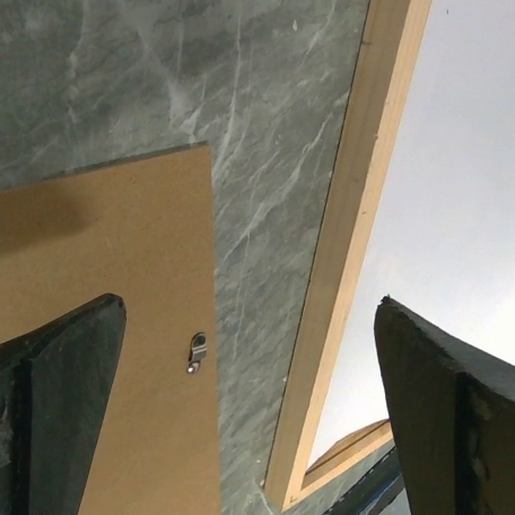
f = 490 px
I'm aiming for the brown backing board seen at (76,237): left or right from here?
It's left for the brown backing board seen at (76,237).
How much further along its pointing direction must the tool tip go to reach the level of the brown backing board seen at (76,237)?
Approximately 27 millimeters.
